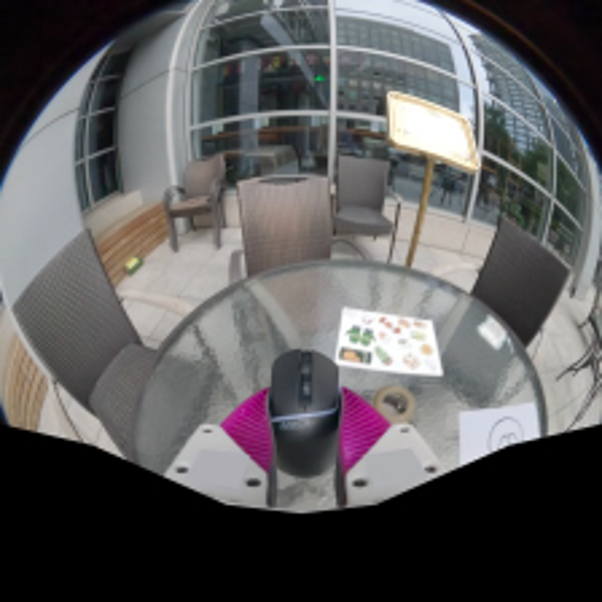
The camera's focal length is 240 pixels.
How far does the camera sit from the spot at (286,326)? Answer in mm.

482 millimeters

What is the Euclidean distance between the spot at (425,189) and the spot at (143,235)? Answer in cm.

279.6 centimeters

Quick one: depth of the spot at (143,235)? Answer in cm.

223.4 centimeters

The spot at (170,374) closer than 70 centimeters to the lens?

yes

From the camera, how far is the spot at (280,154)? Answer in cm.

238.4 centimeters

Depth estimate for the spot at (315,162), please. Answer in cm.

237.2 centimeters

